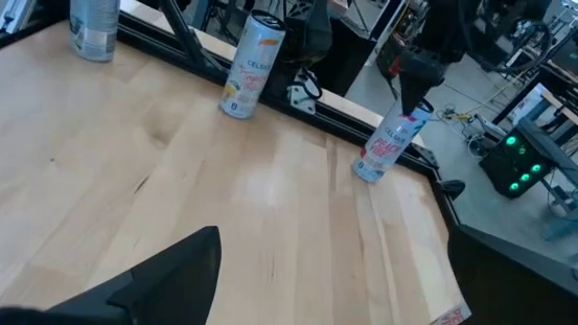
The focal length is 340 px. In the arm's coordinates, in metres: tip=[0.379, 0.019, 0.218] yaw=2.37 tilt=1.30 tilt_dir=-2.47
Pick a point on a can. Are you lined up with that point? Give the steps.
Can: at (262, 37)
Going straight down, the gripper lands: below the picture
Offset right in the picture ≈ -0.039 m
Offset up in the picture ≈ 0.421 m
Picture right, in the arm's axes = (cos(yaw), sin(yaw)) = (cos(2.37), sin(2.37)) = (-0.717, 0.697)
Picture up, in the arm's axes = (-sin(yaw), cos(yaw)) = (-0.697, -0.717)
Move = offset right × picture right + offset up × picture up = -0.039 × (-0.717, 0.697) + 0.421 × (-0.697, -0.717) = (-0.265, -0.329) m
New position = tip + move = (0.379, 0.019) + (-0.265, -0.329) = (0.114, -0.310) m
Length of the move = √((-0.265)² + (-0.329)²) = 0.422 m
Lined up (within 0.02 m)? 0.422 ≥ 0.02, so no
